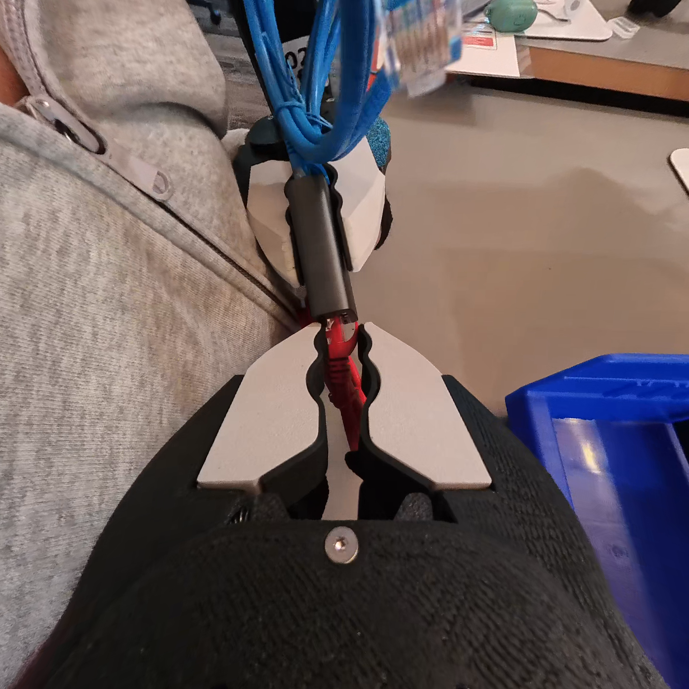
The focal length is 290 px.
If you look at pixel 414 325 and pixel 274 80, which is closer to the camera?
pixel 274 80

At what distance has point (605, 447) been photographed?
0.756 feet

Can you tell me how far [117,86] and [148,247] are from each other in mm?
53

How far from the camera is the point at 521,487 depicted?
0.063m

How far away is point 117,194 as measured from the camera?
85 millimetres

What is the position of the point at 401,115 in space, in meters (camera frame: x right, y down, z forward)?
(0.079, -0.319, 0.401)

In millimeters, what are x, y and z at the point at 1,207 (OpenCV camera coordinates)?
(-80, -32, 68)

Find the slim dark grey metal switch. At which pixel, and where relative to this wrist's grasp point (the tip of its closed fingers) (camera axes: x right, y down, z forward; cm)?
(317, 246), offset (-1.1, -3.3, -2.4)

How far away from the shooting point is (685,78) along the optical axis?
15.16 inches

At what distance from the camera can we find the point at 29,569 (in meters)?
0.063

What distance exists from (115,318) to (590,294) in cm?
37.8

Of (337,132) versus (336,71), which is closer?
(337,132)

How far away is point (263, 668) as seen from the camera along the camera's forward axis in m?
0.038

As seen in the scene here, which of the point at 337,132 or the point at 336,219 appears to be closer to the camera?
the point at 337,132

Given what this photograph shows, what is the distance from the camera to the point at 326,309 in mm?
118

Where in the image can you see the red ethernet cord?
(341,369)

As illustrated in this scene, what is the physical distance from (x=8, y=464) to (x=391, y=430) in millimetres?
85

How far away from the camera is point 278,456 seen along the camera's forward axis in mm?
69
